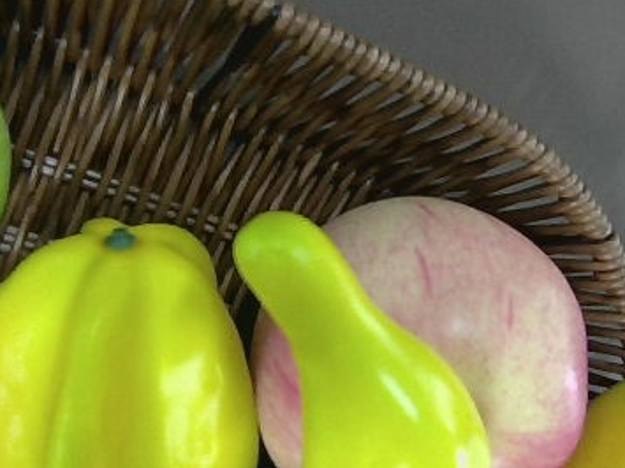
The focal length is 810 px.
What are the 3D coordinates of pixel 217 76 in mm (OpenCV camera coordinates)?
(-24, -40, 204)

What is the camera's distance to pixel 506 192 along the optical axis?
213 millimetres

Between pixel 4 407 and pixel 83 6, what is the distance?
0.302ft

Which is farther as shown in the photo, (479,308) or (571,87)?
(571,87)

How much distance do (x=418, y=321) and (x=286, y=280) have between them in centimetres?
3.8

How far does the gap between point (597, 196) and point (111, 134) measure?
15.0 cm

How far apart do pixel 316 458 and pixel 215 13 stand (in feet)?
0.31

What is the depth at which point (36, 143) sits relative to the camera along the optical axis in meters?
0.22

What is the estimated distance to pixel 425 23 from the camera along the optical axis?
225 mm

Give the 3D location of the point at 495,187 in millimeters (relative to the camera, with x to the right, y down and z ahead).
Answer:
(48, -12, 213)

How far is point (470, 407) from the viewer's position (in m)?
0.15

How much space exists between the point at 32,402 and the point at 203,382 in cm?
3.6

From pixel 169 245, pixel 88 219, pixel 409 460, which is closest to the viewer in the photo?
pixel 409 460

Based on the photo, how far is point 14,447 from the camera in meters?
0.18

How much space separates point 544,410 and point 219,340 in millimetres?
74

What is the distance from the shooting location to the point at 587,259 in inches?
8.59

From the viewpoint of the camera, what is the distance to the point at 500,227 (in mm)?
193

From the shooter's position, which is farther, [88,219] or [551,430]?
[88,219]

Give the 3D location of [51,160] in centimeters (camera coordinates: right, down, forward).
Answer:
(-6.9, -2.0, 21.8)

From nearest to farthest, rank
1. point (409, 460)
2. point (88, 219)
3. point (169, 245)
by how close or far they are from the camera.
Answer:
1. point (409, 460)
2. point (169, 245)
3. point (88, 219)

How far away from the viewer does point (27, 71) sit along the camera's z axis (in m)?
0.21

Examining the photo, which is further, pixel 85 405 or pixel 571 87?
pixel 571 87

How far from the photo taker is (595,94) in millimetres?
241
